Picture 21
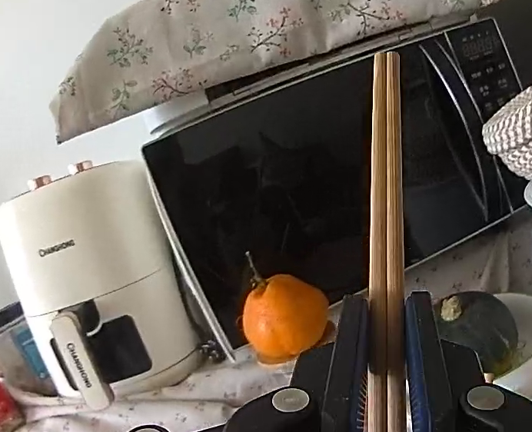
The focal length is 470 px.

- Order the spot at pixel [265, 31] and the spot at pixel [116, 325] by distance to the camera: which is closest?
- The spot at pixel [265, 31].
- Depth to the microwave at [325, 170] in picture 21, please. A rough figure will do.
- 50 centimeters.
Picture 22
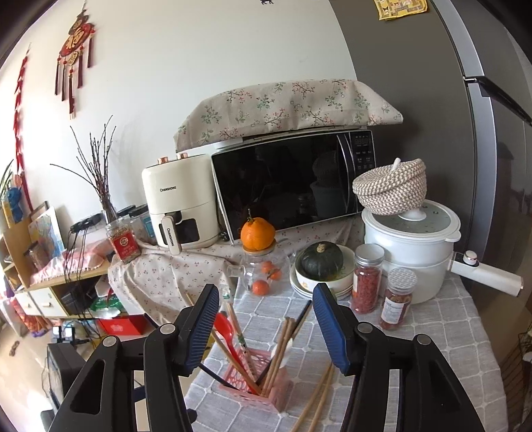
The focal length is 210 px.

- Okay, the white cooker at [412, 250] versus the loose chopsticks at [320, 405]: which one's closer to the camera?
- The loose chopsticks.
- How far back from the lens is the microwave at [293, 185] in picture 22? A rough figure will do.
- 54 centimeters.
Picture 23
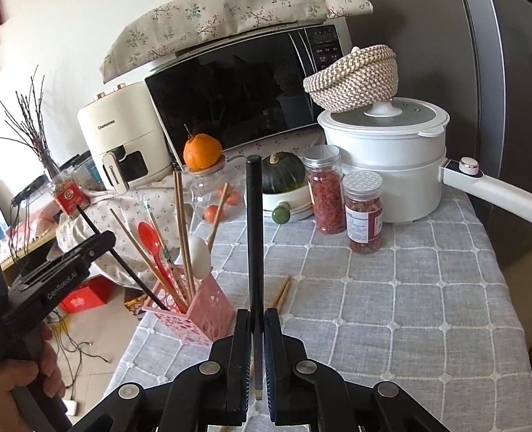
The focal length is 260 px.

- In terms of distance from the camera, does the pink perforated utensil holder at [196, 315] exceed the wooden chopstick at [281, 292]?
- No.
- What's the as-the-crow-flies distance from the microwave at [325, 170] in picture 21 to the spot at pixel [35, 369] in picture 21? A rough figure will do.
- 52 centimeters.
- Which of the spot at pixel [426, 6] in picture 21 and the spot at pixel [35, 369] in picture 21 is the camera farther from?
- The spot at pixel [35, 369] in picture 21.
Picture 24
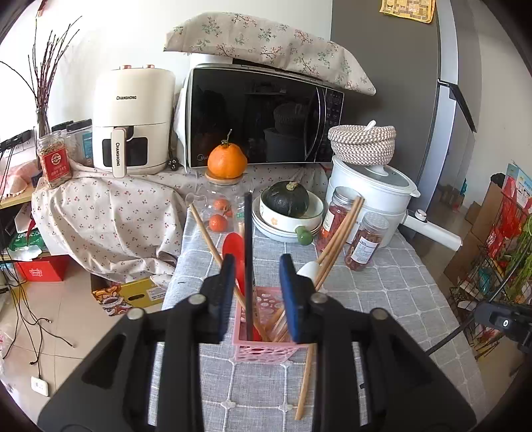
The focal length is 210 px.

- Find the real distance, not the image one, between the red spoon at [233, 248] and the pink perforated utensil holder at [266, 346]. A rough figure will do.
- 10 centimeters.
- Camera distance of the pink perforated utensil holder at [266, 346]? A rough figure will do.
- 17 centimeters.
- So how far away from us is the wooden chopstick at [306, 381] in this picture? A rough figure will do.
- 19 centimeters.
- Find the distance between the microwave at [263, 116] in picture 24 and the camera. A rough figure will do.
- 47 centimeters.
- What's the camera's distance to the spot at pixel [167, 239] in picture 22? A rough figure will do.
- 54 centimeters.
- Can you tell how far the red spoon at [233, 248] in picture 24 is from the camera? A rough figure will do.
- 19 centimeters.
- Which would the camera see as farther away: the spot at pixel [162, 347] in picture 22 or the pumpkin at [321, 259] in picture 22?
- The pumpkin at [321, 259] in picture 22.
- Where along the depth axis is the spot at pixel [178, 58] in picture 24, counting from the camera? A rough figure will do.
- 53 centimeters.
